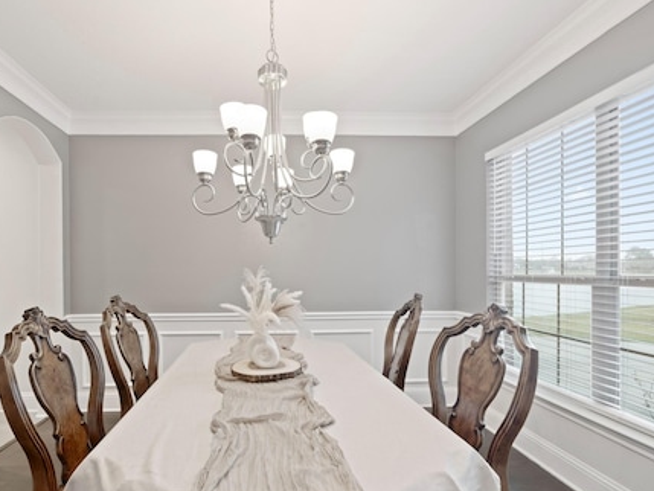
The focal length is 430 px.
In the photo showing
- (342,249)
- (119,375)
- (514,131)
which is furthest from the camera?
(342,249)

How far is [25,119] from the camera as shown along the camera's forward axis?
2.87m

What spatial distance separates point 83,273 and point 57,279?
23cm

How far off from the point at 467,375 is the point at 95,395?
1438mm

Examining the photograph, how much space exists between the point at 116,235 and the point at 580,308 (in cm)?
344

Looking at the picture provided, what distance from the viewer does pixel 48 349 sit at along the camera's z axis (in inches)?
50.0

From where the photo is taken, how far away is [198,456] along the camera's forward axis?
1120mm

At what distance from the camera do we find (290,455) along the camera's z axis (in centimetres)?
113

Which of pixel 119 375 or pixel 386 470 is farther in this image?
pixel 119 375

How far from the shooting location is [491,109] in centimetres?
354

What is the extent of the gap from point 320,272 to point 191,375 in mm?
2059

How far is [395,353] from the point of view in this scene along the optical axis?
7.97ft

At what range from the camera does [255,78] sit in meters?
3.05

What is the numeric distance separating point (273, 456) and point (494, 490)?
618 mm

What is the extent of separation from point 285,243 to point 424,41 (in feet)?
6.15

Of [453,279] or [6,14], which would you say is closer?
[6,14]

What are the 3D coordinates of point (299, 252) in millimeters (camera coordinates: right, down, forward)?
(-265, 68, 3861)

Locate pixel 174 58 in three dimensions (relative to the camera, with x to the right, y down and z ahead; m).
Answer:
(-0.98, -1.18, 2.71)

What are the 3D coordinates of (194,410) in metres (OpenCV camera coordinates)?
(-0.49, 0.61, 1.49)

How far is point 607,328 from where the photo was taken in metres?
2.45

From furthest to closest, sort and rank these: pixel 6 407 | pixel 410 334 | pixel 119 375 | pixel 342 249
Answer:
pixel 342 249 > pixel 410 334 > pixel 119 375 > pixel 6 407

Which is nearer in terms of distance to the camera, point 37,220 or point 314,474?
point 314,474

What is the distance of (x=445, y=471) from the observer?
3.59 ft
